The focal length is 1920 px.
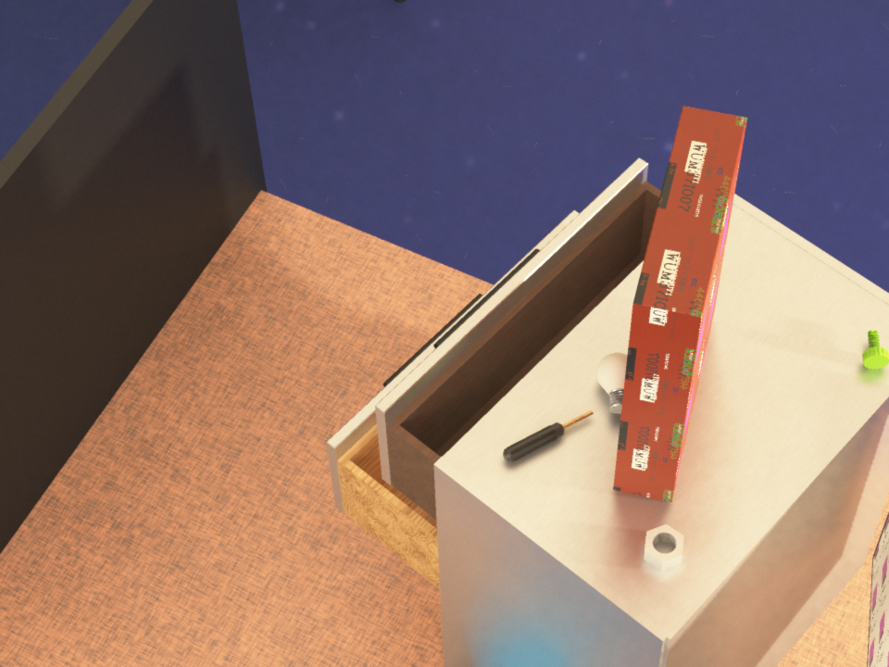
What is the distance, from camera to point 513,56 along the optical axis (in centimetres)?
364.1

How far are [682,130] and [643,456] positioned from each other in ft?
0.931

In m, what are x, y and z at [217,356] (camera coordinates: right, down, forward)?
(-0.278, 0.028, 2.348)

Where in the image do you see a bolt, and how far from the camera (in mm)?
[875,352], 1747 mm

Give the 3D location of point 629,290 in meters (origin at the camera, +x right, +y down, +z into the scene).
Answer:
(0.175, -0.041, 1.820)

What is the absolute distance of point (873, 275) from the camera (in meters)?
3.342

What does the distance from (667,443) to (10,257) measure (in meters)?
0.742

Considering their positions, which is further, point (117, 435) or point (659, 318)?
point (117, 435)

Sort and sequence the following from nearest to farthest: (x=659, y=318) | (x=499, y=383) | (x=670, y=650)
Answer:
(x=659, y=318)
(x=670, y=650)
(x=499, y=383)

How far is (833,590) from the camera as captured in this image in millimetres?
2117

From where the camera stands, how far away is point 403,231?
11.212 feet

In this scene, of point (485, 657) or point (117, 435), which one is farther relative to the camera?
point (117, 435)

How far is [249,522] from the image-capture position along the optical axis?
221.9cm

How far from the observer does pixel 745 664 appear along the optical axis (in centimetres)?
195.9

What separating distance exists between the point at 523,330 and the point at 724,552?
0.343 meters

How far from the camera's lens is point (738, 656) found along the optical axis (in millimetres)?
1901

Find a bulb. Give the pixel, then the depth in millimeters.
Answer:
(613, 378), 1728 millimeters

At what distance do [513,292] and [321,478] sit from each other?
0.506m

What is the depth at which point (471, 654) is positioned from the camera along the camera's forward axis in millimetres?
1990
